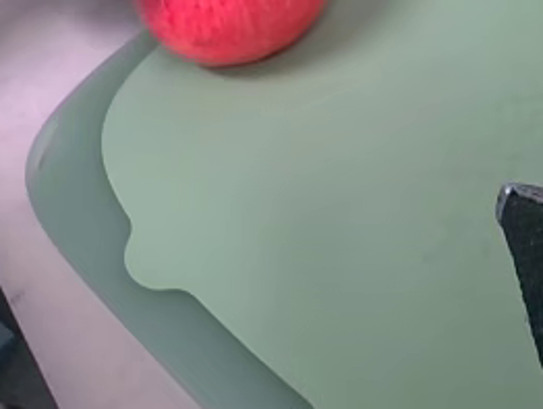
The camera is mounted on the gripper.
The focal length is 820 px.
> The point at [179, 250] to the point at [477, 71], how far (cm)? Use a full sentence.
distance from the point at [179, 250] to the point at [477, 71] is roughly 11.8cm
> Can you estimate how far the point at [529, 94] is from the point at [102, 185] (cm)? Use a full sentence.
As the crow flies, the point at [102, 185] to the point at [529, 94] is 15.2cm.
> In this picture, how far from the camera is the point at [284, 202] (cm)? Use a full sentence.
As far as I can tell, the point at [284, 202] is 27.4cm from the camera.
> How far is the point at [529, 94] from where the picture was taken (cm)? Use a full sentence.
As far as I can tell, the point at [529, 94] is 27.6cm from the camera.
> please estimate depth for the point at [179, 250]
Answer in cm. Tell me briefly.
The point at [179, 250] sits 27.3cm from the camera.
> Estimate the camera's range to the point at [197, 395]. Answer in cm. Tell me briefly.
The depth of the point at [197, 395] is 24.0cm.
> quick check: the point at [477, 71] or the point at [17, 121] closer to cam? Use a full sentence.
Comparing the point at [477, 71] with the point at [17, 121], the nearer to the camera is the point at [477, 71].
> What's the depth to the point at [102, 185] (cm)? Tell me briefly.
The camera is separated from the point at [102, 185] by 30.6cm.
